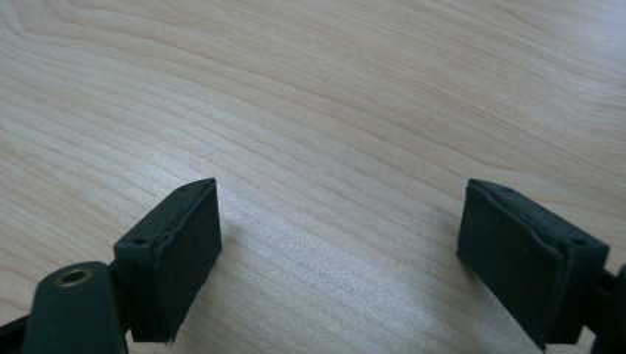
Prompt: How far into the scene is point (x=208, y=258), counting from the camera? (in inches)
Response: 3.2

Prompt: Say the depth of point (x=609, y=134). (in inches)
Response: 4.9

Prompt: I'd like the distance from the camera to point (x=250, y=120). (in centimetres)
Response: 12.8

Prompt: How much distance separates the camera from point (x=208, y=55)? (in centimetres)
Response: 14.5

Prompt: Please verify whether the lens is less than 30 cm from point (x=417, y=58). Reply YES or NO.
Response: YES

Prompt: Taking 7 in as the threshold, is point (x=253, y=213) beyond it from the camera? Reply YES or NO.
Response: NO

